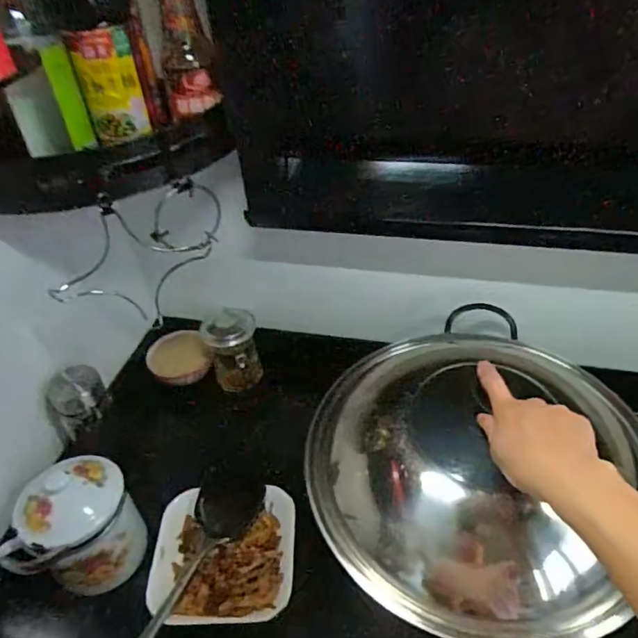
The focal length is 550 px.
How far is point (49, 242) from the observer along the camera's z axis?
2.473ft

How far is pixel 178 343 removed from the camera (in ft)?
3.069

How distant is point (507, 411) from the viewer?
46.5 cm

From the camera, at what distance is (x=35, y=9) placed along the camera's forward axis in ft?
1.650

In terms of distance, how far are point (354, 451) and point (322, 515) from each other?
8.7 centimetres

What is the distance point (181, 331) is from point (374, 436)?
0.445m

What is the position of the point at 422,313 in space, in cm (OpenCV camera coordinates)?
(20.0, -1.0, 105.0)

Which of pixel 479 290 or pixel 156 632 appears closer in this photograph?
pixel 156 632

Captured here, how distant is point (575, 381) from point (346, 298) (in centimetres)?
46.4

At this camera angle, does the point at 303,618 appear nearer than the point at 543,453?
No

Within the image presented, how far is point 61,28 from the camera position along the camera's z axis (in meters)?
0.517

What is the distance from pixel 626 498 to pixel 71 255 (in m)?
0.738

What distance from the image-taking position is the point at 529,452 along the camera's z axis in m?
0.422

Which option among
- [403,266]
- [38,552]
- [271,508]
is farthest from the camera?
[403,266]

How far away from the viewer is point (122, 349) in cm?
97.6

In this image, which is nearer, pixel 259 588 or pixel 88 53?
pixel 88 53

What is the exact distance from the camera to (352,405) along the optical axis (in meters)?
0.651

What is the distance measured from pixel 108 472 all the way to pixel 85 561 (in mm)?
104

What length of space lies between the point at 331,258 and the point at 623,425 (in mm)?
536

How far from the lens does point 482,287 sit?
1035mm

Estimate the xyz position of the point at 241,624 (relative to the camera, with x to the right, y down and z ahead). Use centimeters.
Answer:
(-9.0, 35.3, 63.1)

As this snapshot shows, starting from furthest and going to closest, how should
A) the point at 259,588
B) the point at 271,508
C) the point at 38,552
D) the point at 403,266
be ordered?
1. the point at 403,266
2. the point at 271,508
3. the point at 259,588
4. the point at 38,552

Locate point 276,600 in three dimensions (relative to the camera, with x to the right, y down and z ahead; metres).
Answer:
(-0.051, 0.335, 0.650)
